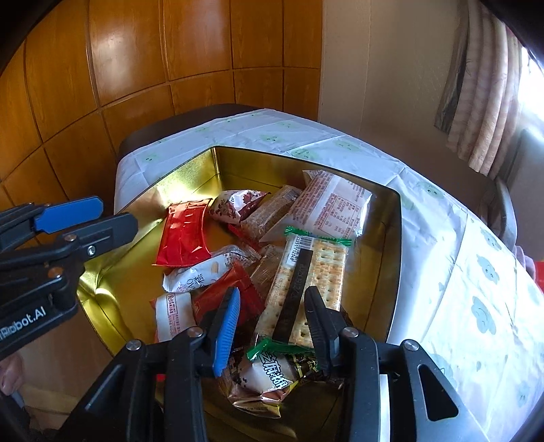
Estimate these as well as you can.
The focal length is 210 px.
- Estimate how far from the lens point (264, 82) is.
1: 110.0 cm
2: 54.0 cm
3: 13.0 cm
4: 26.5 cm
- 1
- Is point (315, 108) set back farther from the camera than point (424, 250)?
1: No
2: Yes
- 2
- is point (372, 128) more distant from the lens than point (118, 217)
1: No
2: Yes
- 2
